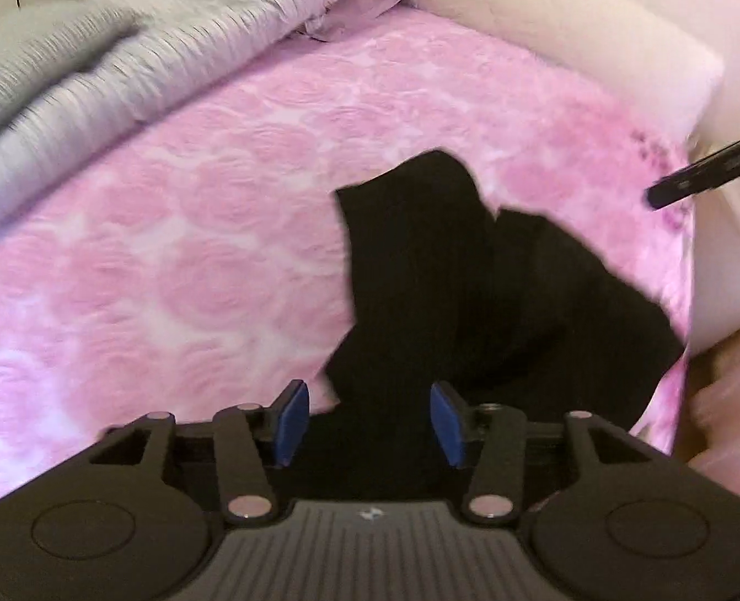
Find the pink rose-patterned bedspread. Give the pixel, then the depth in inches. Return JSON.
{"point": [186, 246], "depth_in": 17}

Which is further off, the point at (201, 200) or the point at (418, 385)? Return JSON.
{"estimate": "point at (201, 200)"}

